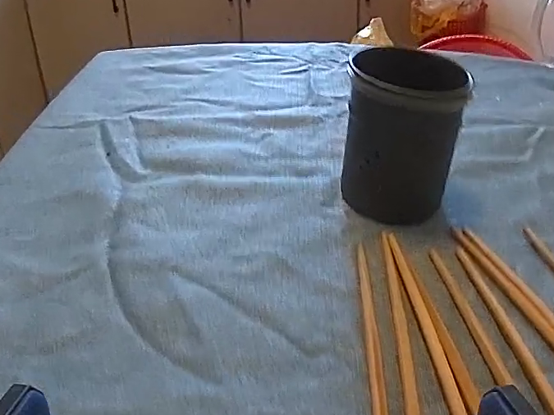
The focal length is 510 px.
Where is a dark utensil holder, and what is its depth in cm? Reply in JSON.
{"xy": [403, 146], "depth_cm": 29.7}
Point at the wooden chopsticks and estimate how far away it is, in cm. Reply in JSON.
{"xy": [455, 406], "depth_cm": 22.3}
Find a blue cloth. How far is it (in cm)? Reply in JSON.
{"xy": [188, 321], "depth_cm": 27.5}
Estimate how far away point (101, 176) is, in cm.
38.8
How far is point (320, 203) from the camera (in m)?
0.355
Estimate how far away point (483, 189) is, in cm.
36.8
